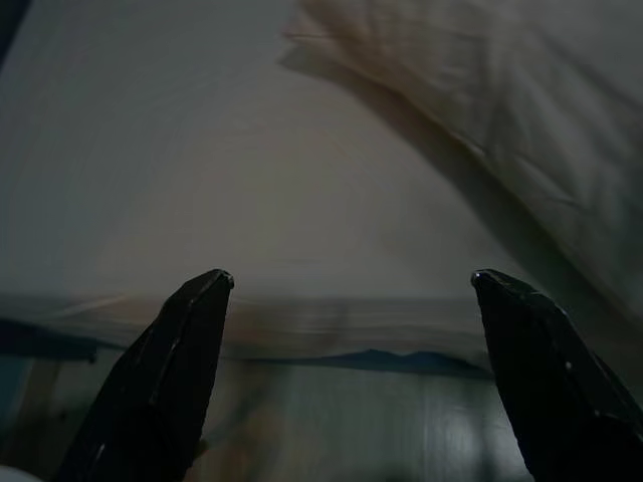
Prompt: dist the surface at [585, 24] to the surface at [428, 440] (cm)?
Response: 65.2 cm

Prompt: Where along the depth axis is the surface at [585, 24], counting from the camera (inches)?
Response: 8.7 in

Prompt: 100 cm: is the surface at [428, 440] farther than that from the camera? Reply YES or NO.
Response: NO

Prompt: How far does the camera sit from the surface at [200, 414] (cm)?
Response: 8.7 cm

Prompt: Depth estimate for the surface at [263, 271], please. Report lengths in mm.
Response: 369 mm

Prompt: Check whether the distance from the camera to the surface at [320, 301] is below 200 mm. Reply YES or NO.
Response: NO

